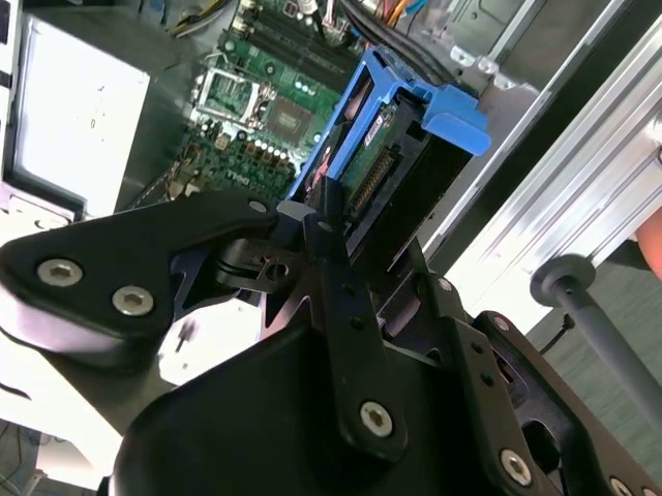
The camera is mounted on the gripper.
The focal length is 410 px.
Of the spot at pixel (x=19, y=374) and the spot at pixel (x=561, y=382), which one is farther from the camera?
the spot at pixel (x=561, y=382)
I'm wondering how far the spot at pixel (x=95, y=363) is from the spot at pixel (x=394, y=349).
Straight line: 5.8cm.
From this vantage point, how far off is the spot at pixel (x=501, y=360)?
The spot at pixel (x=501, y=360) sits about 10.8cm away.
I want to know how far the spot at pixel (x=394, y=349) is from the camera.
It's roughly 9.0cm from the lens.
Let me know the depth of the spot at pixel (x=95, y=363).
6.5cm from the camera.
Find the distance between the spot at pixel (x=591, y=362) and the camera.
It's about 178.0cm away.
